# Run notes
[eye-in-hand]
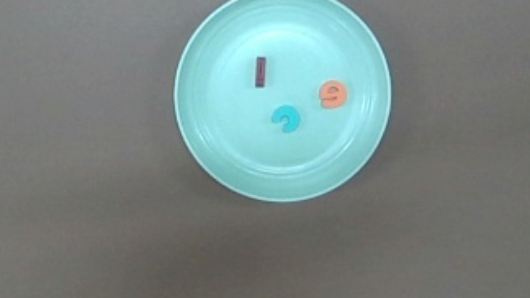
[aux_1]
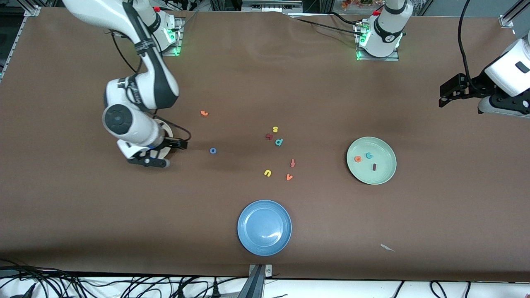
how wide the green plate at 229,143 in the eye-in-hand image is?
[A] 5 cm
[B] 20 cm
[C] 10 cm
B
